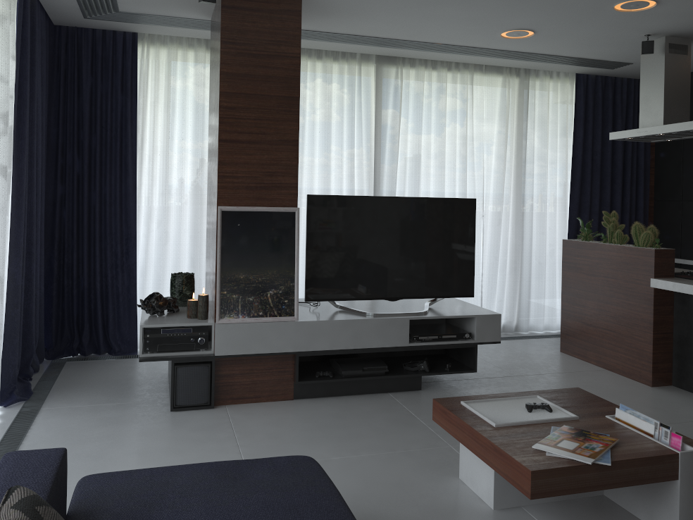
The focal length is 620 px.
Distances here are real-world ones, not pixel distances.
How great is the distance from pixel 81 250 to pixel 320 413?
2.45m

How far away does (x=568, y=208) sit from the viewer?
6.20 metres

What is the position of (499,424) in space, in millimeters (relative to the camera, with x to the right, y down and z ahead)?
(629, 671, 2635)

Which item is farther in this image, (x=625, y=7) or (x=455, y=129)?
(x=455, y=129)

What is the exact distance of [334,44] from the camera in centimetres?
504

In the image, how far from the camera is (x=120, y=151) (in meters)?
4.86

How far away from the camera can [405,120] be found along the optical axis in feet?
18.3

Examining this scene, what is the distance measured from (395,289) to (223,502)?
2463mm

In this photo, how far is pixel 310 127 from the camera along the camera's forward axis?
538 cm

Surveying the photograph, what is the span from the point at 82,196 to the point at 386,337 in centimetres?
261

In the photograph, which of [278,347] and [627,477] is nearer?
[627,477]

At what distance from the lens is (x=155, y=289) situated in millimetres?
5134

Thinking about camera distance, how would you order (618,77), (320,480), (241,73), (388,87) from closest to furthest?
1. (320,480)
2. (241,73)
3. (388,87)
4. (618,77)

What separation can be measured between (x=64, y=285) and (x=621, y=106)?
541cm

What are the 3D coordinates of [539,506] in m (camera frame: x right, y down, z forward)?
(0.80, 1.02, 2.70)

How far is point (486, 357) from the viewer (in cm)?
518

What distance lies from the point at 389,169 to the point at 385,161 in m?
0.09

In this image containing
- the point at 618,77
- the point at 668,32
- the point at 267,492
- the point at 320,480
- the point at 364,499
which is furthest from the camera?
the point at 618,77

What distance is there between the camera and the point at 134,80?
485cm

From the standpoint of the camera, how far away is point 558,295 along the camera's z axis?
6.26 meters

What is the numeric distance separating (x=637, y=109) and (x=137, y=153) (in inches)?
192

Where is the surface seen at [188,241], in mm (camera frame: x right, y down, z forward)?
(-1323, -158, 5211)

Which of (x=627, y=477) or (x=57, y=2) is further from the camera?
(x=57, y=2)
